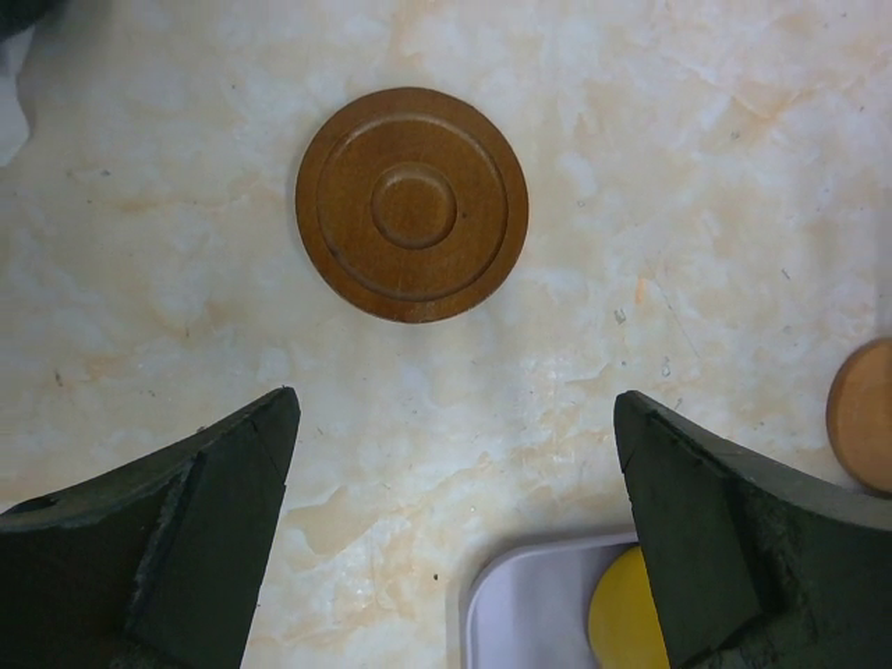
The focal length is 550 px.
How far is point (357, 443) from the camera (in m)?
0.258
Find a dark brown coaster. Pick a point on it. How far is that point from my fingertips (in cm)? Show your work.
Where the fingertips would meet: pixel (456, 405), depth ≈ 14.9 cm
Dark brown coaster: pixel (413, 209), depth ≈ 25.7 cm
Forward = object depth − fingertip depth = 25.7 − 14.9 = 10.8 cm
Right of the fingertips ≈ -2.0 cm
Down from the fingertips ≈ -7.8 cm
Total distance = √(forward² + right² + down²) = √(10.8² + (-2.0)² + (-7.8)²) = 13.5 cm
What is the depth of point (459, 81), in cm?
26.7
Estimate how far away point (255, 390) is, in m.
0.249
